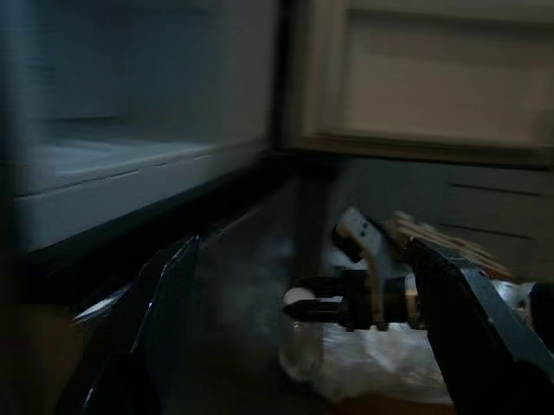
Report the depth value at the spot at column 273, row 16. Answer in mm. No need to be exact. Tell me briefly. Roughly 587 millimetres from the viewpoint.
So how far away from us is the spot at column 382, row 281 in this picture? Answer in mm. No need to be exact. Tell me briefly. Close to 396 millimetres.
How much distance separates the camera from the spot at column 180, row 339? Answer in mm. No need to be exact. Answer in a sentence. The spot at column 180, row 339 sits about 83 millimetres away.
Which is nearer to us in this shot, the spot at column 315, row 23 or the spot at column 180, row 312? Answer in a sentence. The spot at column 180, row 312 is in front.
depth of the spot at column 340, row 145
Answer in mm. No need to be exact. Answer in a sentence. The depth is 617 millimetres.
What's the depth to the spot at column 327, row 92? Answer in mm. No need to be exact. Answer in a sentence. The depth is 589 millimetres.
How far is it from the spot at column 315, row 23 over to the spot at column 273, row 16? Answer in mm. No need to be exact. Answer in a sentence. My estimate is 80 millimetres.
